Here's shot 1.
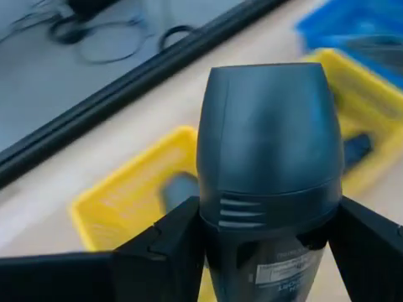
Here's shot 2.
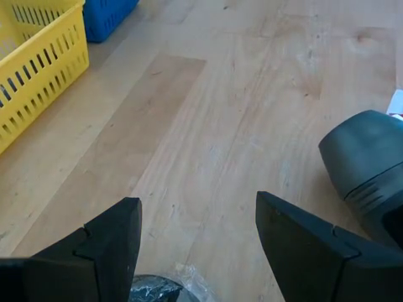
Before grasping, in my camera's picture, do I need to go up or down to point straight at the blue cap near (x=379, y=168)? Move up in the image.
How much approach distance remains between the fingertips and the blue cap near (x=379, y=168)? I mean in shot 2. 0.005 m along the approach axis.
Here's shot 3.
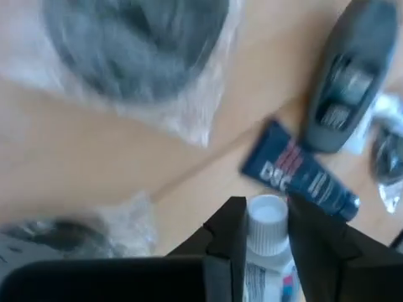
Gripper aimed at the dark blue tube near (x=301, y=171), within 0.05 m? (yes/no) yes
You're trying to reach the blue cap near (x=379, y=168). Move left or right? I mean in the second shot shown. Confirmed: right.
